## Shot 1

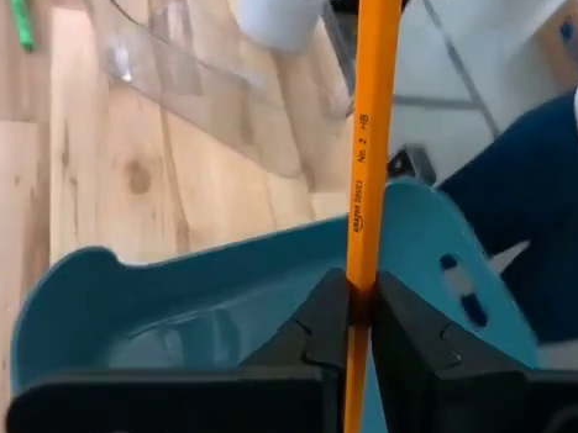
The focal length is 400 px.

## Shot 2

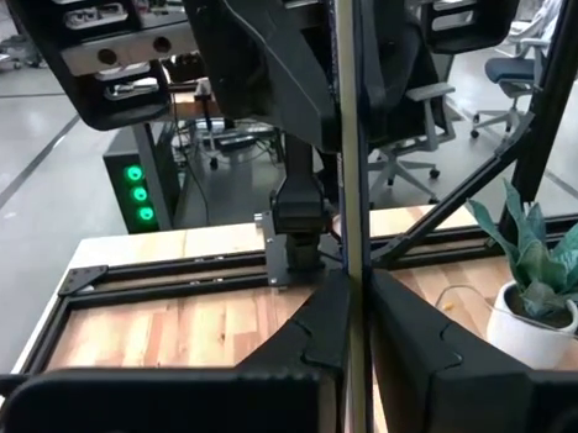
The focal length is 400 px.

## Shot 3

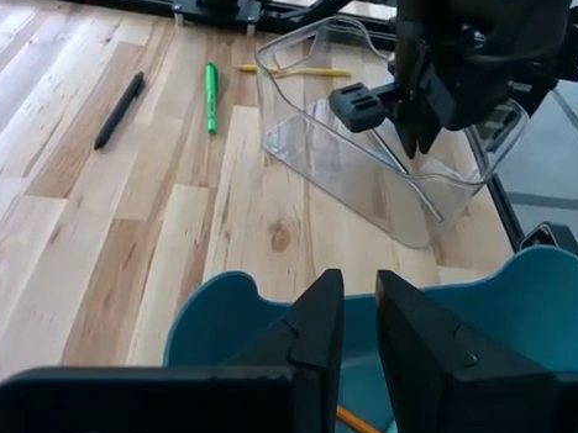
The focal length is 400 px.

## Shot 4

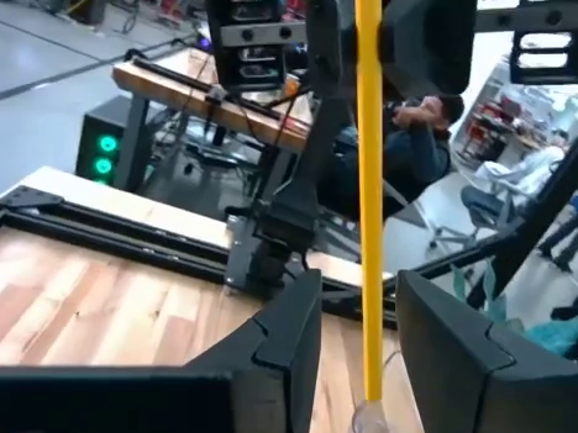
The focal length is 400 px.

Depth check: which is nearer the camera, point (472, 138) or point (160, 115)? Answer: Point (160, 115).
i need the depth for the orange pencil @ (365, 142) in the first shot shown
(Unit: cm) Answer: 8.1cm.
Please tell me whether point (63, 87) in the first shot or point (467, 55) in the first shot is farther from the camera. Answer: Point (467, 55) in the first shot.
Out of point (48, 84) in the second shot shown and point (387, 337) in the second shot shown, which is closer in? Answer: Point (387, 337) in the second shot shown.
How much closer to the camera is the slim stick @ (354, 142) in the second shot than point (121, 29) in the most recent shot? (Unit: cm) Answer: 541.4cm.
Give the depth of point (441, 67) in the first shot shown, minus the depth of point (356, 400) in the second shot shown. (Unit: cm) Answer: 208.6cm.
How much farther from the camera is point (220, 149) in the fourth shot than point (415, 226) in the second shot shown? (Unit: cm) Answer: 229.7cm.
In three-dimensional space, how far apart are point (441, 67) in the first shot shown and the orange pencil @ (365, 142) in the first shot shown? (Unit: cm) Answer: 241.5cm.
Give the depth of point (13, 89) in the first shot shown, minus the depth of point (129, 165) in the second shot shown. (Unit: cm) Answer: -167.6cm.
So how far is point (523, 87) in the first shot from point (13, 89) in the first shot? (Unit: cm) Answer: 275.0cm.
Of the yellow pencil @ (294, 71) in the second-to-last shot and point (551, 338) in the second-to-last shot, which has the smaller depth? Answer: Point (551, 338) in the second-to-last shot.
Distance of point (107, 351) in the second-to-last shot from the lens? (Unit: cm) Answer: 30.8cm.
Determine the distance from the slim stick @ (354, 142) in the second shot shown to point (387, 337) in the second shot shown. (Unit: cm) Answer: 4.6cm.
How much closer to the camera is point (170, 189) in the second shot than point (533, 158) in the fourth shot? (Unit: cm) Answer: 109.3cm.
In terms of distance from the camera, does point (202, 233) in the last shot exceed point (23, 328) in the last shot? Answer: Yes.
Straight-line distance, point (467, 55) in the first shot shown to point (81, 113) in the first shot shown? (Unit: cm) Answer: 251.1cm.
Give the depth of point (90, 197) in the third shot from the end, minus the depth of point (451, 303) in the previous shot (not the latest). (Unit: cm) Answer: 245.6cm.
